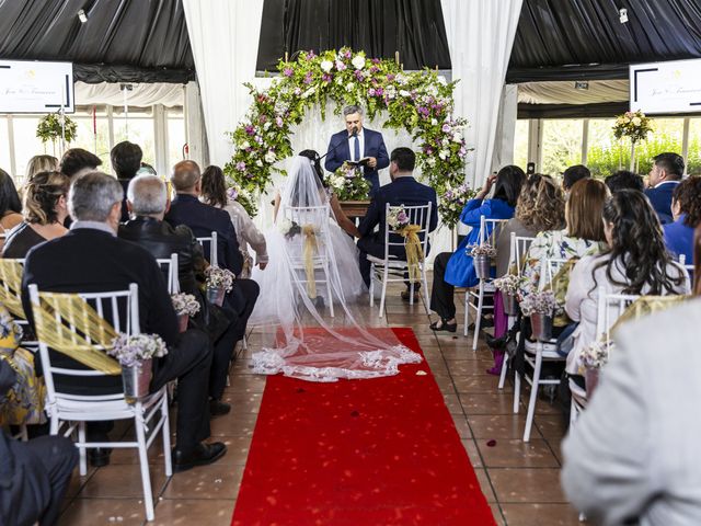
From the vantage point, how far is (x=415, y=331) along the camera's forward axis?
5445mm

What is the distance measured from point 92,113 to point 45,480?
11203mm

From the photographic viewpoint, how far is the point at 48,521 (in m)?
2.17

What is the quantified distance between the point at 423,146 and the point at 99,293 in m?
5.34

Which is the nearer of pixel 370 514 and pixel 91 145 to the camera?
pixel 370 514

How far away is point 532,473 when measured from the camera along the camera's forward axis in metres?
3.12

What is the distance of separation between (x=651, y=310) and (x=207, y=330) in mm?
2106

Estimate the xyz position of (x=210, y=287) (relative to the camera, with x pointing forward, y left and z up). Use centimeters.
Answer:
(370, 72, -13)

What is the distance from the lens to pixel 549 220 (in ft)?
13.8

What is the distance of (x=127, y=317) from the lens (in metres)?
2.66

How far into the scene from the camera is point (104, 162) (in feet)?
40.7

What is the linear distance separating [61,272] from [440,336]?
324 centimetres

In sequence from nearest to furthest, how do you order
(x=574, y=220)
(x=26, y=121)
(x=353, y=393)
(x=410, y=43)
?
(x=574, y=220), (x=353, y=393), (x=410, y=43), (x=26, y=121)

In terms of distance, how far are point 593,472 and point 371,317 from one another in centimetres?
497

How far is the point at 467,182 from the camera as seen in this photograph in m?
7.69

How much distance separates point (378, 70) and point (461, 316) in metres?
2.82

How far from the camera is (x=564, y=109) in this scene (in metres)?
12.1

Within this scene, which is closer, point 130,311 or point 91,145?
point 130,311

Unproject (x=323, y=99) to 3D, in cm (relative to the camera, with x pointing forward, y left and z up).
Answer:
(743, 28, 171)

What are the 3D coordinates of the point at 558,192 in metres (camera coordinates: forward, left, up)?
(4.23, -1.23, 0.42)

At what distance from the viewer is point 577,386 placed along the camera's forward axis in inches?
113

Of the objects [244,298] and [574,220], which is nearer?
[574,220]

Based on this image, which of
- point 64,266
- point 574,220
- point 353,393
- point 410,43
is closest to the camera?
point 64,266
